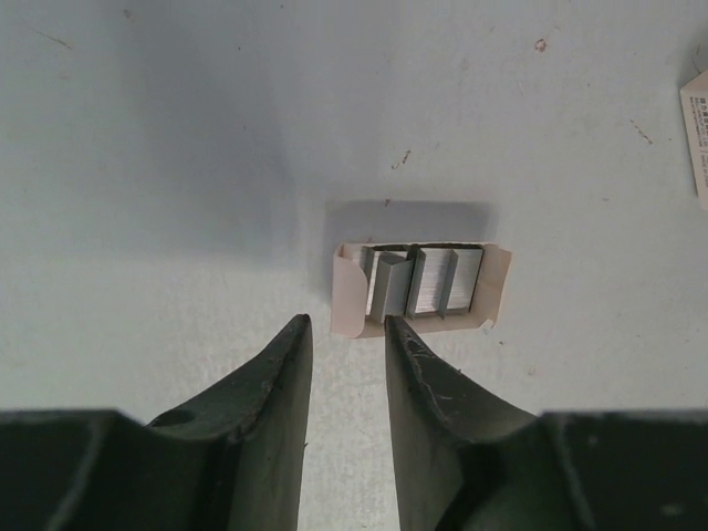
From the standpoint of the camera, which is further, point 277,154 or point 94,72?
point 277,154

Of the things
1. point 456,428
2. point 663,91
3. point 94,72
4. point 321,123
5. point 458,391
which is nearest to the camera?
point 456,428

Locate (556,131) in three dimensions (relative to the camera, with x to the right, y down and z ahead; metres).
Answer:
(0.072, -0.048, 0.169)

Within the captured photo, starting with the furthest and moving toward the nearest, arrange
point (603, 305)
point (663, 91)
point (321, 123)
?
1. point (603, 305)
2. point (663, 91)
3. point (321, 123)

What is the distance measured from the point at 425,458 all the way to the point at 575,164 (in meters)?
0.148

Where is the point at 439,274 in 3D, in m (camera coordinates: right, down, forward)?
(0.031, 0.003, 0.171)

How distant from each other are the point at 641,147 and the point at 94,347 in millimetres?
210

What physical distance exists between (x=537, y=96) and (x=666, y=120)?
5.9 cm

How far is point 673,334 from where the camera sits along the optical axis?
23.2 centimetres

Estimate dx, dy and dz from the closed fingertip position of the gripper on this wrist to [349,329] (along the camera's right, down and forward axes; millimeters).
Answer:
(0, 3, 8)

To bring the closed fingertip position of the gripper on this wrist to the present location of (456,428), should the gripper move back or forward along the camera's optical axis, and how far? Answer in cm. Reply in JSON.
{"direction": "back", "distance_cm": 8.5}

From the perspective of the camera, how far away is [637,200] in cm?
19.1

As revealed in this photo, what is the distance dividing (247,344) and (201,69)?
0.302 feet

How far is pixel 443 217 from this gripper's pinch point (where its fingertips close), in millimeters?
54

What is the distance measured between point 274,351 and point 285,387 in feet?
0.070

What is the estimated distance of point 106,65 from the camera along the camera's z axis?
0.125 meters

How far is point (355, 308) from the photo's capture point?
0.509ft

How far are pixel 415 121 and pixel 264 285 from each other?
7.4 centimetres

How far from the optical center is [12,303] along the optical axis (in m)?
0.143

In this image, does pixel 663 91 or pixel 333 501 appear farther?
pixel 333 501

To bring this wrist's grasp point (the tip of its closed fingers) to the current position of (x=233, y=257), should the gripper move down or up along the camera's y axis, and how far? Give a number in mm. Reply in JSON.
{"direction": "up", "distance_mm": 21}

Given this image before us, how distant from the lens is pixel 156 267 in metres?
0.151

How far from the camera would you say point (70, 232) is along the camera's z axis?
0.140m

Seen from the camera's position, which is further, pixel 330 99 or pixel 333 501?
pixel 333 501

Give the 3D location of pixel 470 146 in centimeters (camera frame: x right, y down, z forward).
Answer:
(4.0, -4.1, 16.2)

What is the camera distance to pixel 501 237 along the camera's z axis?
0.181 metres

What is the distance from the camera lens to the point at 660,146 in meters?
0.183
